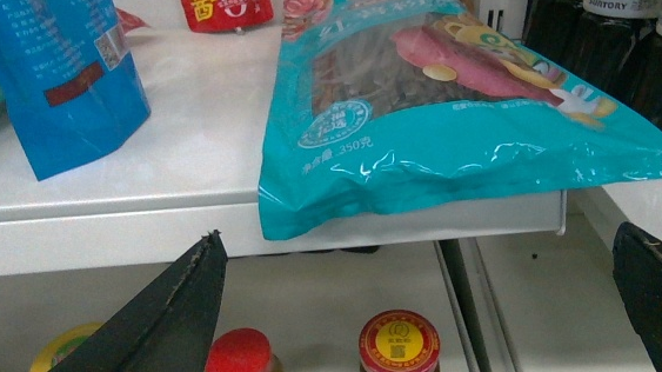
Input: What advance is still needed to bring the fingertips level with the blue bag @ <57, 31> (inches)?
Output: About 7.1 inches.
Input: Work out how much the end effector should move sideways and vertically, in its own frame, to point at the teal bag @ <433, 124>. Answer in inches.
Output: 0.9 inches right; 1.5 inches down.
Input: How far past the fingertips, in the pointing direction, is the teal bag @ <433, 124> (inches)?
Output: About 5.4 inches.
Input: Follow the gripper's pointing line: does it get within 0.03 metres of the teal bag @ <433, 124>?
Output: No.
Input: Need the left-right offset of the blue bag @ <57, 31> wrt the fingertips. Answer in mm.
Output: 181 millimetres left.
